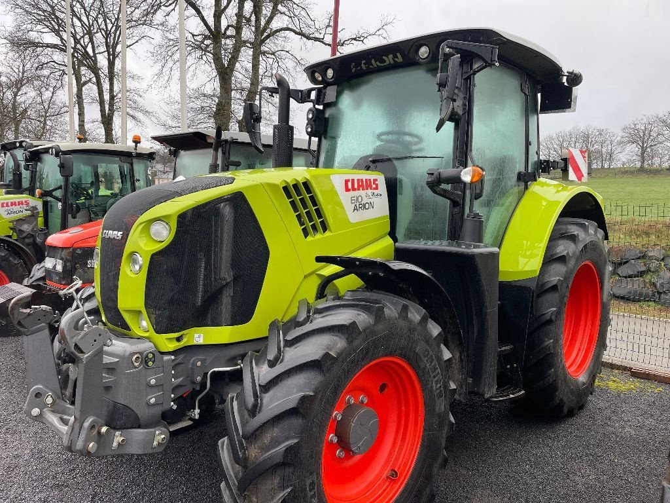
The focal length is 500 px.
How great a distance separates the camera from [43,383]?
2252 millimetres

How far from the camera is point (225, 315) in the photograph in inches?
92.0

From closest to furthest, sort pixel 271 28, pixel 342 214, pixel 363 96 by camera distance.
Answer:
pixel 342 214 < pixel 363 96 < pixel 271 28

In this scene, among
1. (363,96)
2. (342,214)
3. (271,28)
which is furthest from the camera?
(271,28)

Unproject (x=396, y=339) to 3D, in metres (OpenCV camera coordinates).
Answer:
(0.28, 0.39, 2.24)

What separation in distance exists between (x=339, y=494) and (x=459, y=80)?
2.02m

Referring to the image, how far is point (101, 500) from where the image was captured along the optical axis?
269 cm

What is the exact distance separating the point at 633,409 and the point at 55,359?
400 cm

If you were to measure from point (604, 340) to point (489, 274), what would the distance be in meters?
1.88

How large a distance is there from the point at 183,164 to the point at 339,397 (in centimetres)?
766

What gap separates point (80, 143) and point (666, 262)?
958cm

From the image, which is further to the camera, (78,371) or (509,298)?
(509,298)

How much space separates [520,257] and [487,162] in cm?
63

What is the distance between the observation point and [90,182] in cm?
766

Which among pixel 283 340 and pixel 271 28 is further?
pixel 271 28

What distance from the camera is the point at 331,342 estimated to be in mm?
2016

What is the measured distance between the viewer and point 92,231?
5.77 meters

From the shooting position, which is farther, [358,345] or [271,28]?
[271,28]

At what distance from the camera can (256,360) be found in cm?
211

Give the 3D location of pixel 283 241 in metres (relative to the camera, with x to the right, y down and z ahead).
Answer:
(-0.25, -0.05, 2.46)

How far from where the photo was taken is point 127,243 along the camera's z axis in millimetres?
2234

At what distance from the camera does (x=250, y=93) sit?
47.9 ft

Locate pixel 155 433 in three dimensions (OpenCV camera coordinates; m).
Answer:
(-0.74, 0.75, 2.09)
